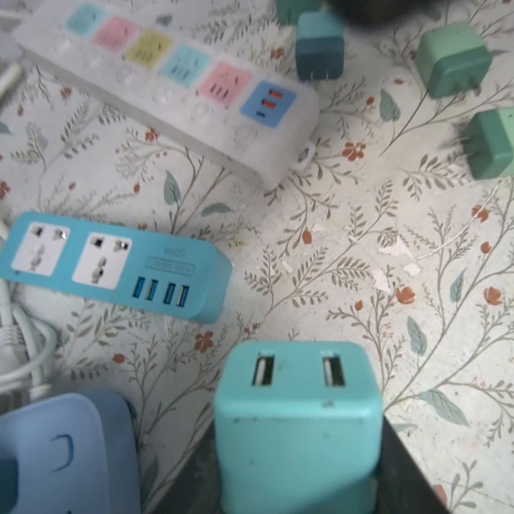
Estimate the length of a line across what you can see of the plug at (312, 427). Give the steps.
Real size ≈ 3.9 cm
Edge pixels: (215, 427), (381, 427)
Apparent size = 381 − 215 = 166 px
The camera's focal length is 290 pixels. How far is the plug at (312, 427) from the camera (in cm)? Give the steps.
Distance = focal length × real size ÷ apparent size = 290 × 3.9 ÷ 166 = 6.8 cm
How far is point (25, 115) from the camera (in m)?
0.28
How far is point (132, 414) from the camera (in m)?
0.19
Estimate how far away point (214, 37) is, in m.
0.29
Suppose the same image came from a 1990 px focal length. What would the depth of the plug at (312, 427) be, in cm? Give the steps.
Distance = focal length × real size ÷ apparent size = 1990 × 3.9 ÷ 166 = 46.8 cm
